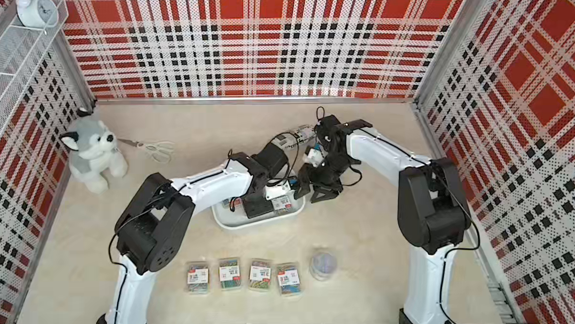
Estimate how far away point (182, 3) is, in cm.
99.5
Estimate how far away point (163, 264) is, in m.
0.55
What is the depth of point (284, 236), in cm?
91.9
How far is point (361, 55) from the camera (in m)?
1.16
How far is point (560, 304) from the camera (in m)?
0.74
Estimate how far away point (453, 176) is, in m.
0.56
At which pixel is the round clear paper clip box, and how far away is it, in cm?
(323, 262), 84.6 cm
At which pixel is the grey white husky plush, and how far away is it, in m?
(96, 159), 0.936 m
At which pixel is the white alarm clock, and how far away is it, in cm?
(34, 9), 81.0 cm
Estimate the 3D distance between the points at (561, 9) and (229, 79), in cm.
88.3
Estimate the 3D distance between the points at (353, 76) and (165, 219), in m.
0.93
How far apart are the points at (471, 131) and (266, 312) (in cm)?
77.5
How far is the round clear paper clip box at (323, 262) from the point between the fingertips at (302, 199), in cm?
16.7
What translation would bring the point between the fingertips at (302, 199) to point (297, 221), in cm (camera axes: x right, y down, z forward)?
-1.4, 6.2, 0.9
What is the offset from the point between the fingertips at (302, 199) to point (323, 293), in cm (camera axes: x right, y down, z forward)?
3.1, 20.3, -10.4
